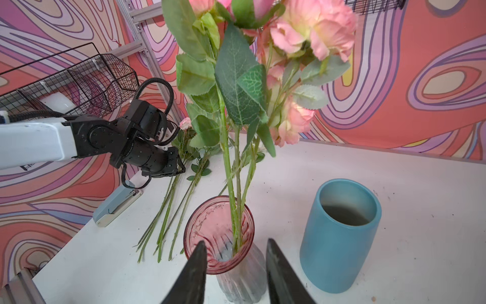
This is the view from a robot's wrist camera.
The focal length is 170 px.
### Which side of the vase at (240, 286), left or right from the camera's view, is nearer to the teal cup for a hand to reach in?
Right.

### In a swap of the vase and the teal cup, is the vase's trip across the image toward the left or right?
Right.

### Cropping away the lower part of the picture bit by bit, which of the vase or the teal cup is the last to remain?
The teal cup.

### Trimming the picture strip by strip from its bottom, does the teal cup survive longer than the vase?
Yes.

